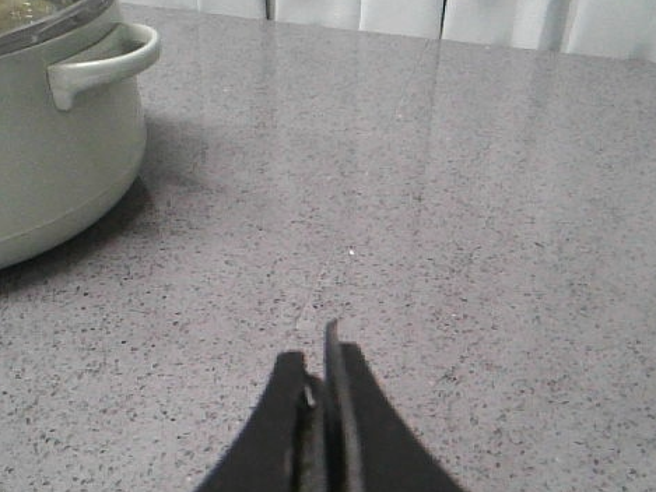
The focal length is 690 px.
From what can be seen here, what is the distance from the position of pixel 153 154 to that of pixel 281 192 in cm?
11.1

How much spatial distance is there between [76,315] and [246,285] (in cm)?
9.4

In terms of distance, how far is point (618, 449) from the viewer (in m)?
0.316

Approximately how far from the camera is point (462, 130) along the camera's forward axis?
563 mm

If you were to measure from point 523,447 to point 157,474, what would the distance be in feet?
0.525

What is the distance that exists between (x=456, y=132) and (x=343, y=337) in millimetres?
259

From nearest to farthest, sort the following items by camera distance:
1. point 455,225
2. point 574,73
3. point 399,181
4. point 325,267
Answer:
point 325,267
point 455,225
point 399,181
point 574,73

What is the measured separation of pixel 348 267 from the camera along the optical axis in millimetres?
413

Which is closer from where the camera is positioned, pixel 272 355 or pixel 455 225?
pixel 272 355

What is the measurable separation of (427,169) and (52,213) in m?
0.265

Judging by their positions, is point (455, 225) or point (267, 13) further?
point (267, 13)

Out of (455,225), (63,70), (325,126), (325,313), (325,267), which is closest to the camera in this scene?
(63,70)

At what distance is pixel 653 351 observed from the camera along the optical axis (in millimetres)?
367

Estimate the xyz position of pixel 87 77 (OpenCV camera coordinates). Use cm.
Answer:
(-12.2, -8.5, 34.3)

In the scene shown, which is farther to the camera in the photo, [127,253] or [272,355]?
[127,253]

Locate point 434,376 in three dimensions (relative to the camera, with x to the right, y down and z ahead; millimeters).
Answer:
(52, 64, 346)

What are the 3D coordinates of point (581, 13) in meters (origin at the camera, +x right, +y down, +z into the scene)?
(0.252, -0.232, 0.688)

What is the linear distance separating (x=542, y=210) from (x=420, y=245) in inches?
3.83

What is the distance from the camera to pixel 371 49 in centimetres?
70.6

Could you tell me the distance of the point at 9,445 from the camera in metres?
0.304

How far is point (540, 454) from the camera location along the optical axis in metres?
0.312

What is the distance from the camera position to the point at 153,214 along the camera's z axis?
452 mm

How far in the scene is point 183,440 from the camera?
31.0cm
